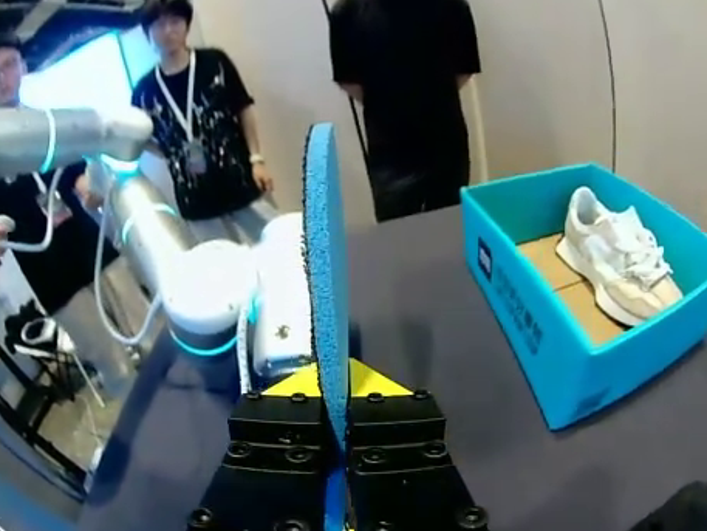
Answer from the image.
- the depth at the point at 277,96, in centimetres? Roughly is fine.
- 144 cm.
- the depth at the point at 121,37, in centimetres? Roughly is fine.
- 111 cm.
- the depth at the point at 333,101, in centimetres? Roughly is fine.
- 138 cm.
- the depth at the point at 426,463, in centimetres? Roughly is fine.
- 7 cm.
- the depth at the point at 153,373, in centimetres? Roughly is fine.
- 50 cm.
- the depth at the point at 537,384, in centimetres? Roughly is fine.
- 32 cm.
